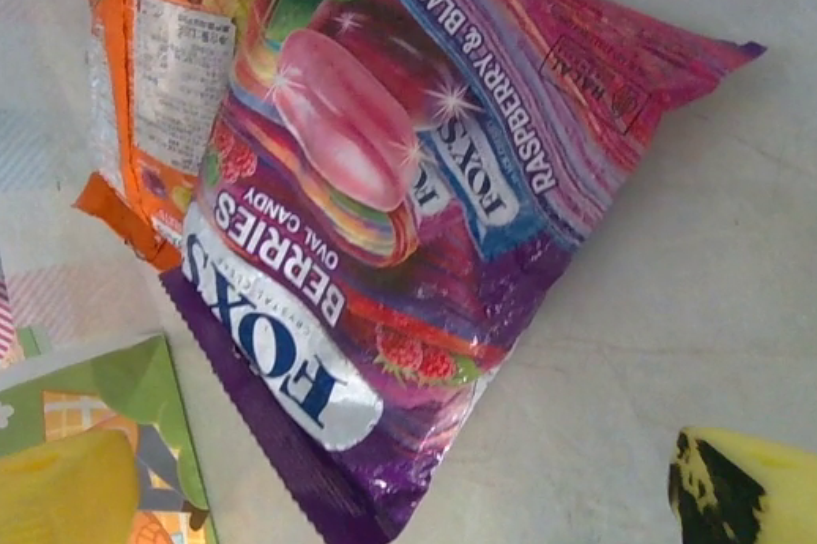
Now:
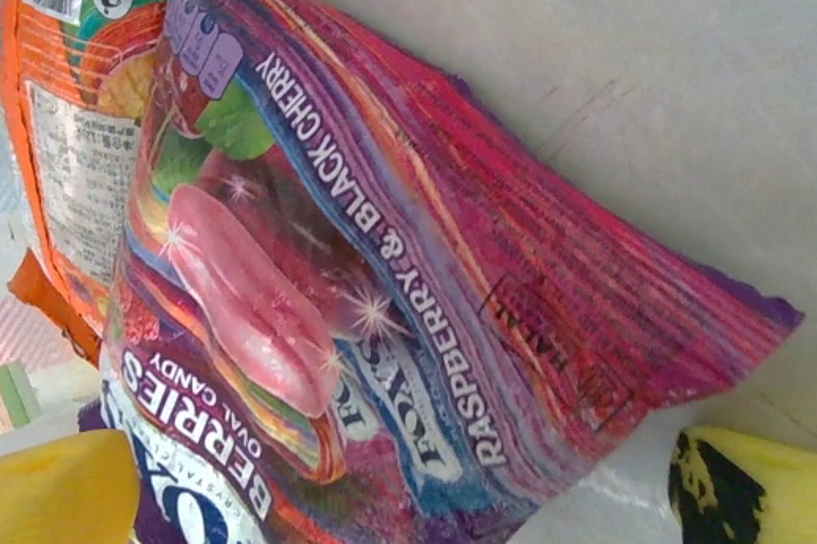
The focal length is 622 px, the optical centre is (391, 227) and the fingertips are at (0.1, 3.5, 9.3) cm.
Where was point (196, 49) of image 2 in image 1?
out of view
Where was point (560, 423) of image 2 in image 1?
[598, 135]
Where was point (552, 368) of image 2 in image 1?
[593, 98]
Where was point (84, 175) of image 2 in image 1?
[180, 69]
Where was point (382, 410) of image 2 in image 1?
[453, 183]
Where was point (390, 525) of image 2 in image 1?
[454, 282]
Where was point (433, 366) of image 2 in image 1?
[499, 130]
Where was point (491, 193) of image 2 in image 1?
out of view
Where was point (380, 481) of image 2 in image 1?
[448, 243]
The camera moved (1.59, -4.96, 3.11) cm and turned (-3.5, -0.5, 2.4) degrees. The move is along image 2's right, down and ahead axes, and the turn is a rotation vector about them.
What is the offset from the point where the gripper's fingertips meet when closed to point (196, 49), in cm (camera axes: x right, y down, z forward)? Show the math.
In image 1: out of view, so can't triangulate
Depth ≈ 12.0 cm
Right of the camera = (x - centre x) * depth / focal length = (196 - 391) * 12.0 / 622 = -3.8 cm
Down from the camera = (y - centre y) * depth / focal length = (49 - 227) * 12.0 / 622 = -3.4 cm
From the fingertips = (right, down, depth) - fingertips = (-3.8, -3.4, 12.0) - (0.1, 3.5, 9.3) = (-3.9, -6.9, 2.7) cm
Between the fingers? no
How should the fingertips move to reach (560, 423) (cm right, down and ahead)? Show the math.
In image 1: (598, 135)
Lens distortion: small
Without the rotation = (598, 135) rotated by (3.5, 0.5, -2.4) degrees = (602, 87)
Disparity in y = 87 - 423 = -336 px
Pixels from centre = 87 - 227 = -140 px
Depth = (focal length * move down - pixels from centre * move ahead) / disparity = (622 * (-4.96) - (-140) * 3.11) / (-336) = (-3085.12 - (-435.4)) / (-336) = -2649.72 / (-336) = 7.9 cm
Right of the camera = (x - centre x) * depth / focal length = (560 - 391) * 7.9 / 622 = 2.1 cm
Down from the camera = (y - centre y) * depth / focal length = (423 - 227) * 7.9 / 622 = 2.5 cm
From the fingertips = (right, down, depth) - fingertips = (2.1, 2.5, 7.9) - (0.1, 3.5, 9.3) = (2.0, -1.0, -1.4) cm
Between the fingers? maybe
